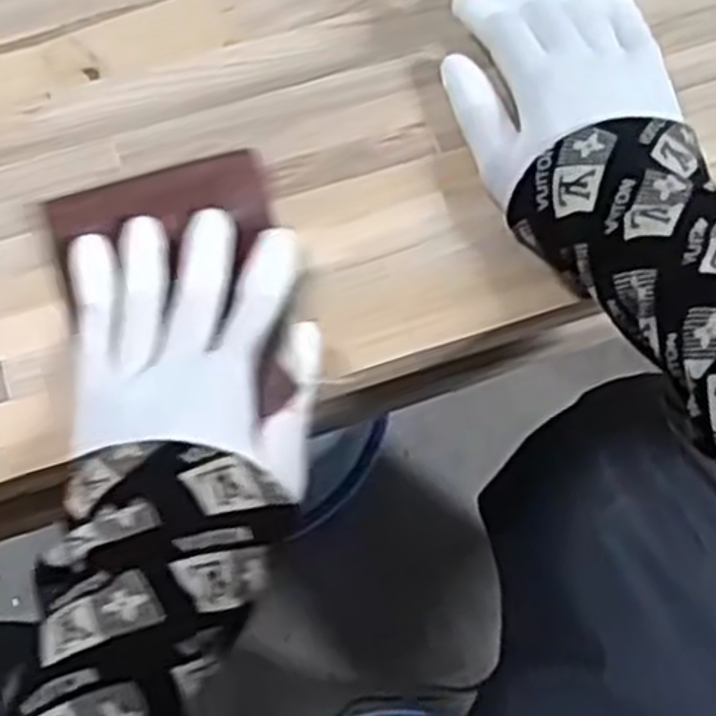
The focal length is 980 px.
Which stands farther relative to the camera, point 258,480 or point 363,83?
point 363,83

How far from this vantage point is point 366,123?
0.466 metres

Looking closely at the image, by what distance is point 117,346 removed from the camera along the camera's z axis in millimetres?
407

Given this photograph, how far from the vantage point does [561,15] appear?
0.464m

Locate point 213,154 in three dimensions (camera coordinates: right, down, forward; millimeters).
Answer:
(-69, -97, 454)

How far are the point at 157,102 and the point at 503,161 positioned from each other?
18.5 cm

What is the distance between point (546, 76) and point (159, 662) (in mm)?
297

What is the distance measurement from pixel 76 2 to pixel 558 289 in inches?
12.08

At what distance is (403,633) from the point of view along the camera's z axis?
2.911 ft

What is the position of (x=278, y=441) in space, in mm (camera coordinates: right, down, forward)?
(-32, 32, 389)

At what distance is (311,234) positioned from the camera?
44.7 cm

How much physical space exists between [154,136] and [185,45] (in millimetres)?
82

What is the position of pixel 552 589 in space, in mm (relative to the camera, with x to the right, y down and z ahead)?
(103, 123, 548)

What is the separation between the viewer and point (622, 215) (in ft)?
1.322

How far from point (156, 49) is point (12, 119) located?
0.278ft

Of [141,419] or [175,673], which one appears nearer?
[175,673]

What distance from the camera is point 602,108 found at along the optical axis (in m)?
0.441

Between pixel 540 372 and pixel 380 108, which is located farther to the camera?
pixel 540 372

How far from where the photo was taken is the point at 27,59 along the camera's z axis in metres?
0.508

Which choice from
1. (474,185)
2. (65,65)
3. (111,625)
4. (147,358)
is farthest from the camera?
(65,65)

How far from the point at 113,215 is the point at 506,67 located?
19.7 cm

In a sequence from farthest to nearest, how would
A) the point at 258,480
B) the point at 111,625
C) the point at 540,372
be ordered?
the point at 540,372, the point at 258,480, the point at 111,625

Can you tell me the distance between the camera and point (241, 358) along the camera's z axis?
0.401 meters
